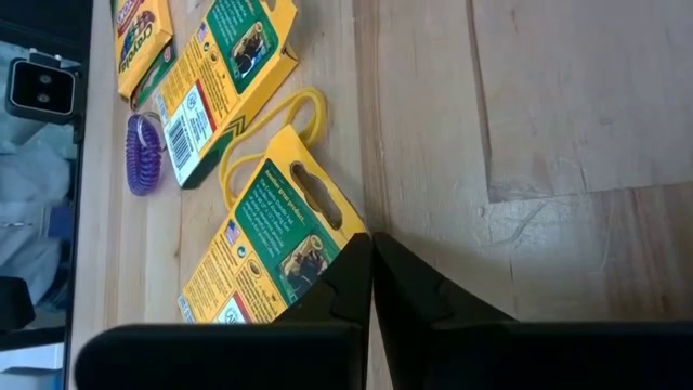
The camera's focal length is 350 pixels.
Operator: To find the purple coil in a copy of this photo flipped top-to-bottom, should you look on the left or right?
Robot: Left.
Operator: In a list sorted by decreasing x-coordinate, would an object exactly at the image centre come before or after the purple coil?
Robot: Before.
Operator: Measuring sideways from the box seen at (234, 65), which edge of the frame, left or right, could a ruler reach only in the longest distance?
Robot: Right.
